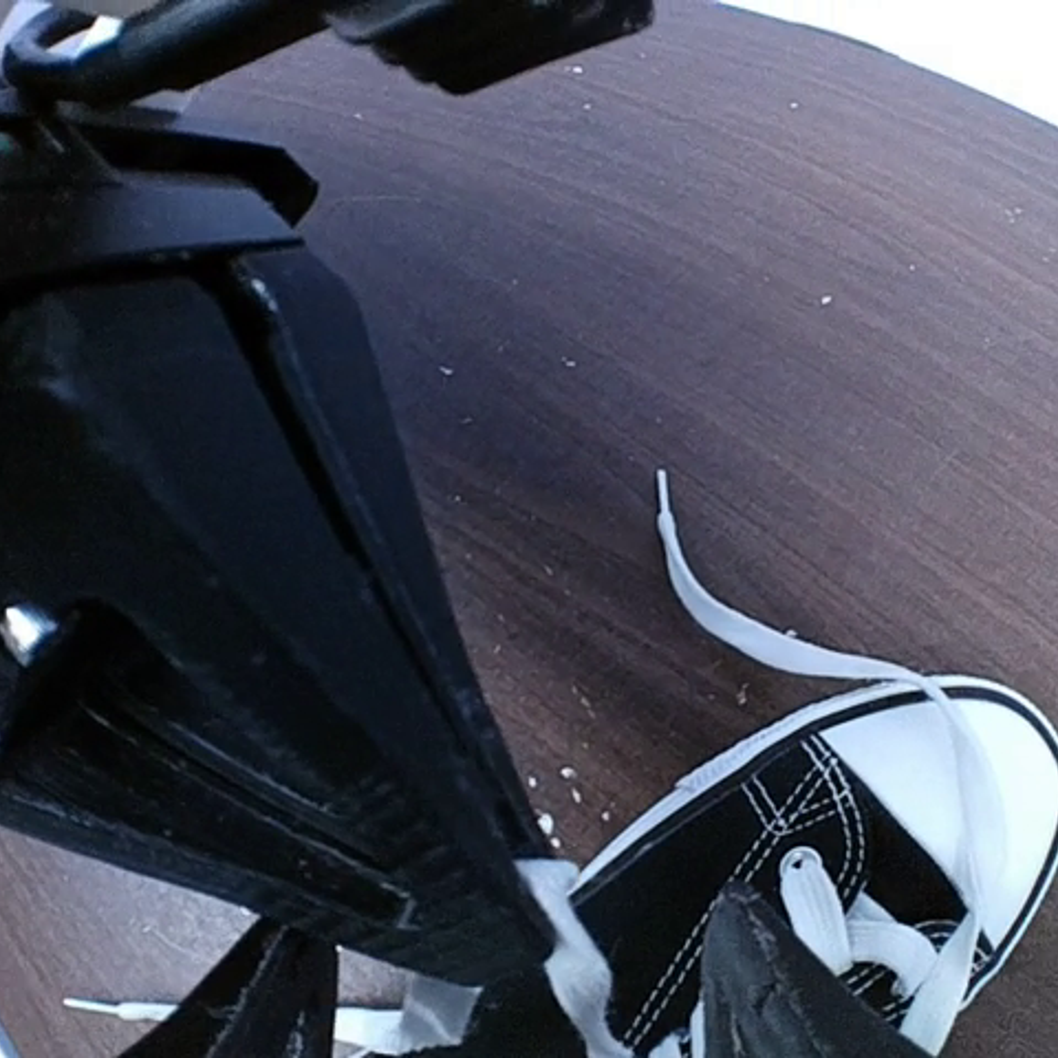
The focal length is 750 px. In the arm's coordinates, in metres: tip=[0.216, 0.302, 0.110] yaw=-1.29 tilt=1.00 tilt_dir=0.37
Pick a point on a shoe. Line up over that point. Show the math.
Shoe: at (898, 816)
Where the gripper would land: (516, 924)
Error right in the picture ≈ 0.077 m
Error up in the picture ≈ 0.017 m
Picture right, in the arm's axes = (cos(yaw), sin(yaw)) = (cos(-1.29), sin(-1.29)) = (0.277, -0.961)
Picture up, in the arm's axes = (-sin(yaw), cos(yaw)) = (0.961, 0.277)
Move = error right · picture right + error up · picture up = 0.077 · (0.277, -0.961) + 0.017 · (0.961, 0.277) = (0.038, -0.069) m
Goal = tip + move = (0.216, 0.302) + (0.038, -0.069) = (0.254, 0.233) m
Distance to move = √(0.038² + (-0.069)²) = 0.079 m
Lined up before the move (within 0.02 m)? 0.079 ≥ 0.02, so no
